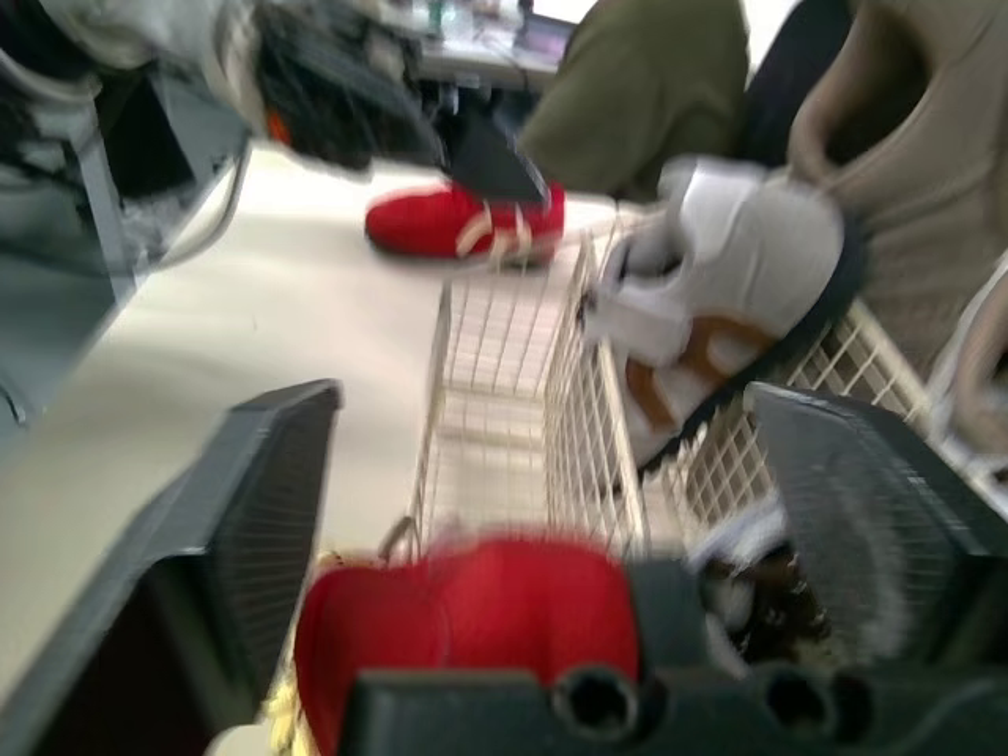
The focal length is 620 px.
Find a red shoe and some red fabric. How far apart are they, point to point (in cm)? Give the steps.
Red shoe: at (443, 224), depth ~ 48.7 cm
Red fabric: at (544, 607), depth ~ 7.7 cm
Offset in the image plane ~ 16.2 cm
Depth offset = 48.7 - 7.7 = 41.0 cm
Distance = sqrt(offset in the image plane**2 + depth offset**2) = sqrt(16.2**2 + 41.0**2) = 44.1 cm
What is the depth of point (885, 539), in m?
0.07
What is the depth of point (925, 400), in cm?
17.0
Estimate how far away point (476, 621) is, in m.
0.09
